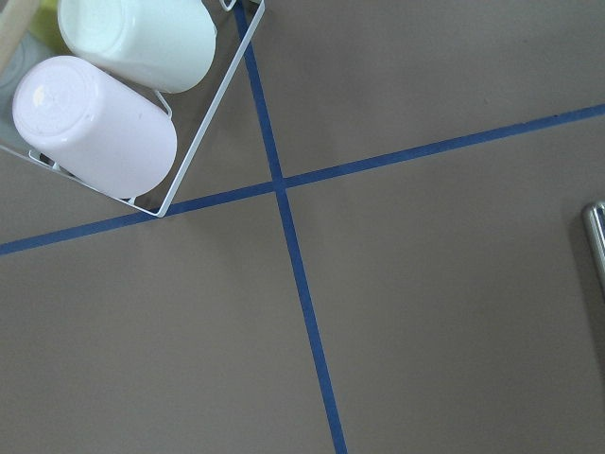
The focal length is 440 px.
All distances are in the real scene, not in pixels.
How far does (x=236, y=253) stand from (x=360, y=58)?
0.717ft

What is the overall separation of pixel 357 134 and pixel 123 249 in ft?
0.791

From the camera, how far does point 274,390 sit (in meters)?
0.389

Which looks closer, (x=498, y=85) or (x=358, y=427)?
(x=358, y=427)

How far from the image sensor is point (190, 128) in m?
0.413

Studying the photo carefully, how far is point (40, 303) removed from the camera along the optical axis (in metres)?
0.401

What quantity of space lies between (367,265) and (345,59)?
0.196 meters

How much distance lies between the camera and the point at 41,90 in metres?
0.250

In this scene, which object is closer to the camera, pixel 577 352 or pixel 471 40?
pixel 577 352

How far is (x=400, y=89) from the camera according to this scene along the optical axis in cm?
41.4

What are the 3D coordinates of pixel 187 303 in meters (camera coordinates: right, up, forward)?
(-0.104, -0.067, 0.398)

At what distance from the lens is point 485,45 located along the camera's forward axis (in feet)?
1.367

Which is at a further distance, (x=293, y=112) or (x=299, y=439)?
(x=293, y=112)

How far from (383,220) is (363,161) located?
58 mm

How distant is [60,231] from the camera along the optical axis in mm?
407

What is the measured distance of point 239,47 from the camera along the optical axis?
41.6 cm

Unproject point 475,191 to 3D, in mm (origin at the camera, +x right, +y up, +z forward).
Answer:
(158, 35, 403)

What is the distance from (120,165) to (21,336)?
0.226 metres

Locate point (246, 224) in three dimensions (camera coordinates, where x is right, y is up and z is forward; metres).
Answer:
(-0.052, 0.004, 0.404)

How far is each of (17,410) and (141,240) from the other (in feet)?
0.611

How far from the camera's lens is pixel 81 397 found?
1.285 feet
